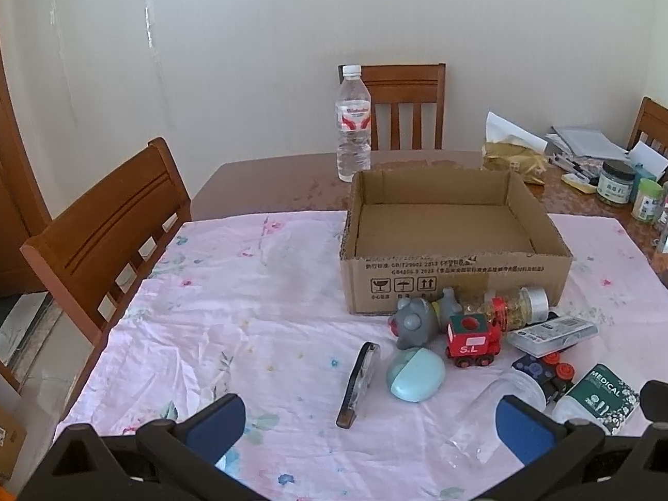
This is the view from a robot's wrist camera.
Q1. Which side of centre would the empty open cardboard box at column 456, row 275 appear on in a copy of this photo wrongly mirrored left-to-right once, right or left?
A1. left

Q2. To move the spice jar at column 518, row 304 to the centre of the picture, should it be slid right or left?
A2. left

